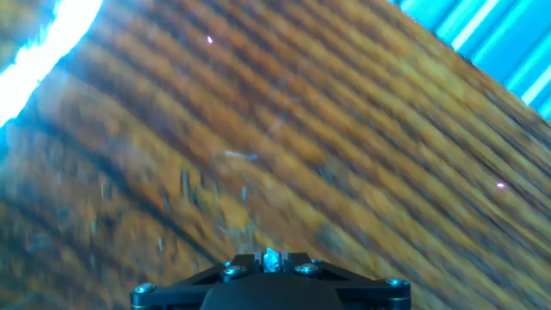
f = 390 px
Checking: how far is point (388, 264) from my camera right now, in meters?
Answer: 0.362 meters, roughly.
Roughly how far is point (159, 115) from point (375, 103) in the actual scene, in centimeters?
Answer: I'd say 19.3 centimeters.
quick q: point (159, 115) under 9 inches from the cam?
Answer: Nope
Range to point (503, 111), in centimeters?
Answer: 34.0 centimeters.
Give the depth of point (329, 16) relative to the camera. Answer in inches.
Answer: Somewhere near 13.2 inches.
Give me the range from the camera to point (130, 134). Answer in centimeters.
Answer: 35.4 centimeters, roughly.
